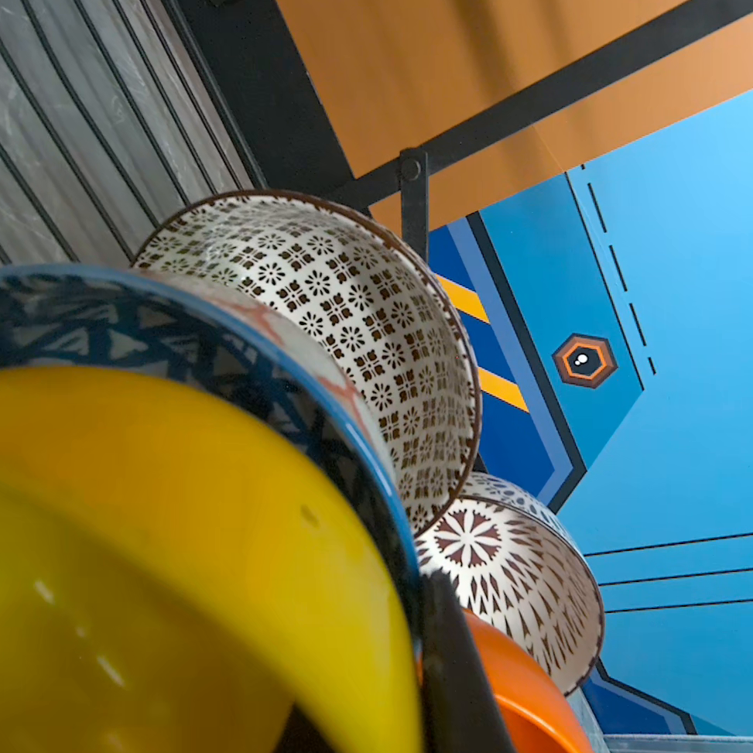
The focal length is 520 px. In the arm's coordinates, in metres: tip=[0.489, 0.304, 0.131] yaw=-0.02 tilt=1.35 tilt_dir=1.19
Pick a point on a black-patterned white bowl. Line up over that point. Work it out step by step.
Black-patterned white bowl: at (297, 251)
Where the gripper would land: (40, 659)
Error right in the image ~ 0.003 m
Error up in the image ~ 0.116 m
Image right, in the arm's axes = (cos(yaw), sin(yaw)) = (cos(-0.02), sin(-0.02)) = (1.000, -0.020)
Image up, in the arm's axes = (-sin(yaw), cos(yaw)) = (0.020, 1.000)
Move = error right * image right + error up * image up = 0.003 * (1.000, -0.020) + 0.116 * (0.020, 1.000) = (0.005, 0.116) m
Target = tip + move = (0.489, 0.304) + (0.005, 0.116) = (0.494, 0.420) m
Distance to move = sqrt(0.005**2 + 0.116**2) = 0.116 m
Already lined up (within 0.02 m)? 0.116 >= 0.02, so no
